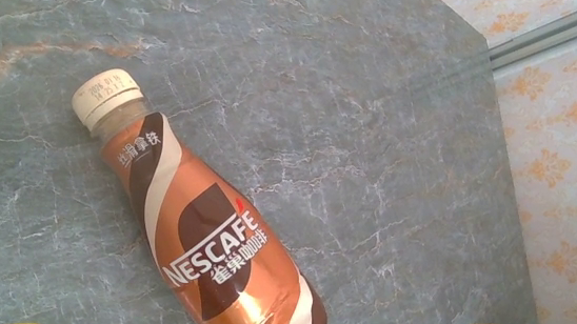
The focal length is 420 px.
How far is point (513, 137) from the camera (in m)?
0.67
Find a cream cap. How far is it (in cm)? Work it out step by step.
Pixel: (113, 87)
Edge pixels: (76, 113), (132, 78)
Apparent span = √((132 - 76)² + (113 - 78)²) = 66 px
Actual span ≈ 3.1 cm
Distance = focal length · actual span / apparent span = 420 · 3.1 / 66 = 19.7 cm
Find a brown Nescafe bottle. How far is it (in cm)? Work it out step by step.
Pixel: (225, 264)
Edge pixels: (152, 252), (236, 190)
Apparent span = √((236 - 152)² + (252 - 190)²) = 104 px
Actual span ≈ 4.9 cm
Distance = focal length · actual span / apparent span = 420 · 4.9 / 104 = 19.8 cm
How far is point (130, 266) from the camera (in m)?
0.21
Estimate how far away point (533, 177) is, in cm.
63.7
